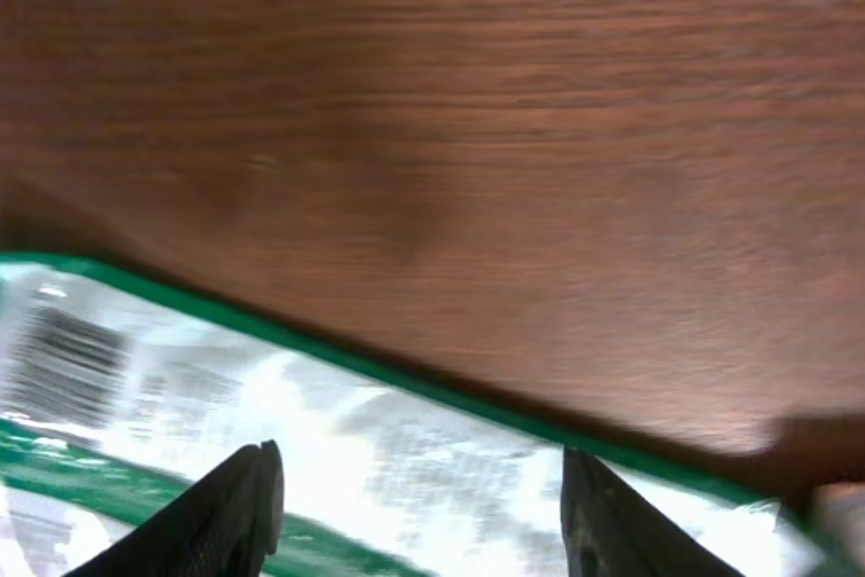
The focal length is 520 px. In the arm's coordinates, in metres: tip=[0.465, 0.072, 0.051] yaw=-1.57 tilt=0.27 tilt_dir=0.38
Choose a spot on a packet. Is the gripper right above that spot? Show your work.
Packet: at (96, 382)
Going straight down, the gripper lands at: (431, 370)
Offset right in the picture ≈ -0.100 m
Offset up in the picture ≈ -0.006 m
Picture right, in the arm's axes = (cos(yaw), sin(yaw)) = (cos(-1.57), sin(-1.57)) = (0.001, -1.000)
Picture up, in the arm's axes = (-sin(yaw), cos(yaw)) = (1.000, 0.001)
Move = offset right × picture right + offset up × picture up = -0.100 × (0.001, -1.000) + (-0.006) × (1.000, 0.001) = (-0.006, 0.100) m
Target = tip + move = (0.465, 0.072) + (-0.006, 0.100) = (0.459, 0.172) m
Distance to move = √((-0.006)² + 0.100²) = 0.100 m
Lined up (within 0.02 m)? 0.100 ≥ 0.02, so no
